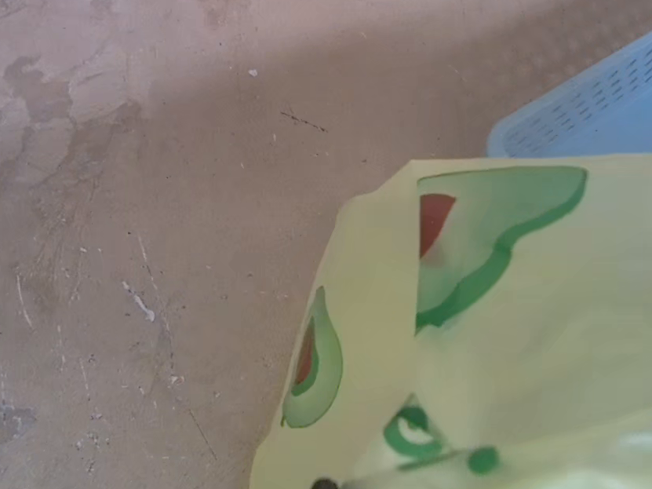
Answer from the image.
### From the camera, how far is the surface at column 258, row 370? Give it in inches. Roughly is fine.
11

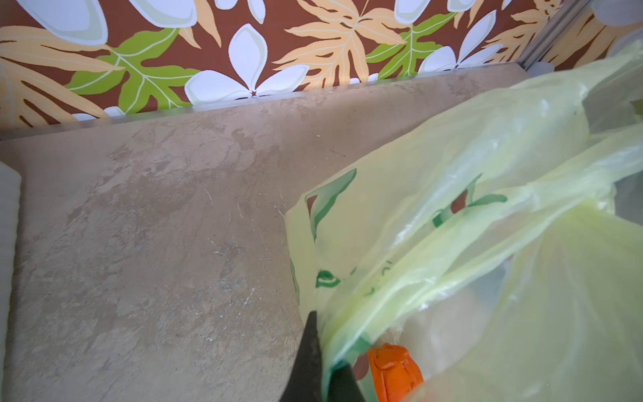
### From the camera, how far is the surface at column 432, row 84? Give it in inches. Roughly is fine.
20

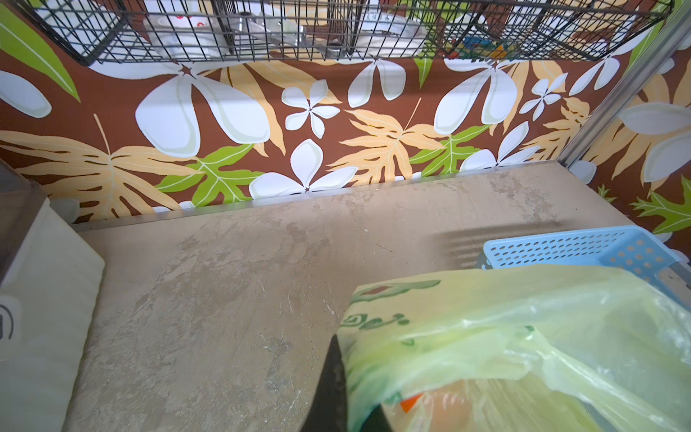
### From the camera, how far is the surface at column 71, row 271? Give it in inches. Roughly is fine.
12

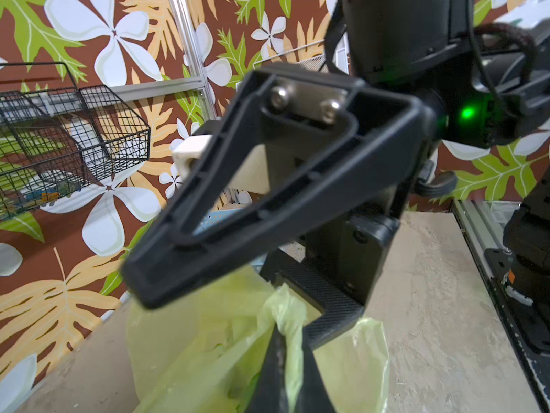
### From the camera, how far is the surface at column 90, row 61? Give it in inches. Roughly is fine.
19

